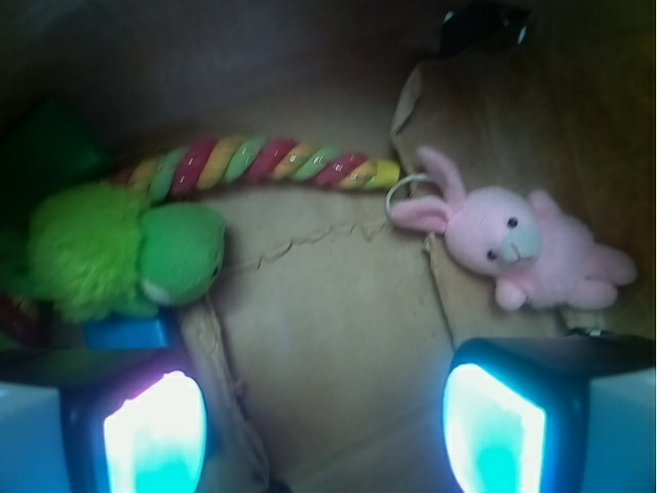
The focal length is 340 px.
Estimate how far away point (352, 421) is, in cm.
15.2
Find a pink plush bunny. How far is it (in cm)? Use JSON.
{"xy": [544, 259], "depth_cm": 13.9}
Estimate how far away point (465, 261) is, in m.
0.153
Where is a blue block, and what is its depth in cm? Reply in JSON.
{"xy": [115, 333], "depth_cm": 12.4}
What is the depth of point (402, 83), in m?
0.173
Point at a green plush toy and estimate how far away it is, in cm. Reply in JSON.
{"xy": [104, 254], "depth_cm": 10.2}
